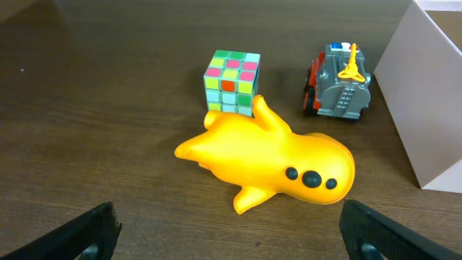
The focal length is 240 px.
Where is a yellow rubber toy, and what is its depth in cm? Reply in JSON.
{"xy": [267, 162], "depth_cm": 18.7}
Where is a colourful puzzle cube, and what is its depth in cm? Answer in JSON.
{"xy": [231, 81], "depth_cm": 25.2}
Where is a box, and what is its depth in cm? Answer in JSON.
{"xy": [426, 101], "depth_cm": 22.3}
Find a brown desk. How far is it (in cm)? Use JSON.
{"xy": [86, 108], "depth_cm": 30.9}
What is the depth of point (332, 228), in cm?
20.3
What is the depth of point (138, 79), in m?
0.346
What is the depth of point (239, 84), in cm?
25.2
